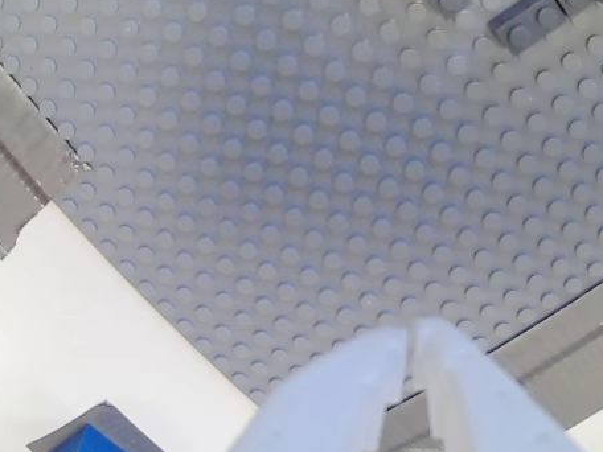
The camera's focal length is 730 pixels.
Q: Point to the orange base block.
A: orange base block not visible
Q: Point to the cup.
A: no cup in this image
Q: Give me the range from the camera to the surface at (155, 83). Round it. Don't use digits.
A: eighteen centimetres
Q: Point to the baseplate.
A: (283, 146)
